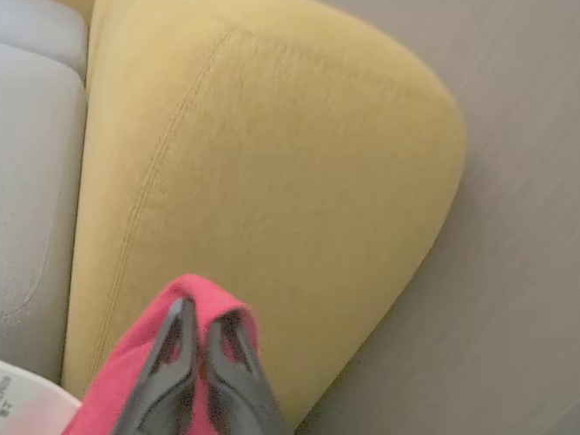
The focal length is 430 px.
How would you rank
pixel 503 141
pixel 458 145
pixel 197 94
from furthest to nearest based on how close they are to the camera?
pixel 503 141
pixel 458 145
pixel 197 94

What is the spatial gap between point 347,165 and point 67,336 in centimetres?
35.6

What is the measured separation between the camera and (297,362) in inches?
17.76

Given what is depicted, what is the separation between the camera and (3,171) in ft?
1.796

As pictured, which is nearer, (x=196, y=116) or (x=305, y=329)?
(x=196, y=116)

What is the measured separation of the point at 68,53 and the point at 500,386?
1.460 metres

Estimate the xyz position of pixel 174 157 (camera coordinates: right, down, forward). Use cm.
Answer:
(-8.5, -4.5, 31.2)

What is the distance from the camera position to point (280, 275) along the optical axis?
1.236ft

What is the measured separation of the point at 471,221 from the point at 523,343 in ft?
0.397

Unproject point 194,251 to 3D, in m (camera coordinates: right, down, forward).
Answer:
(-0.077, 0.027, 0.339)

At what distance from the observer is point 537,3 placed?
0.448 m

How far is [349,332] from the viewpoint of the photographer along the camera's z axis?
0.451m

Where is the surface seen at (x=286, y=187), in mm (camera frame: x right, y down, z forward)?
(-3, -22, 338)

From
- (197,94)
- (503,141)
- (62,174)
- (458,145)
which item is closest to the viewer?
(197,94)

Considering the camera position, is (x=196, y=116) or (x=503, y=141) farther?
(x=503, y=141)

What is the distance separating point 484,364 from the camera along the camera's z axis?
0.400 m

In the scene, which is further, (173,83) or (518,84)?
(518,84)

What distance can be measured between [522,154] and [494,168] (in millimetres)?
26

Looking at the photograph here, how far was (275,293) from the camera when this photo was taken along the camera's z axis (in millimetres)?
386

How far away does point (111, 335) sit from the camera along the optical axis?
14.61 inches

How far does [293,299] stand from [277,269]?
41mm

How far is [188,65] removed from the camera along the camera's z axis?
0.315 m

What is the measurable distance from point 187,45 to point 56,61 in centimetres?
117.2
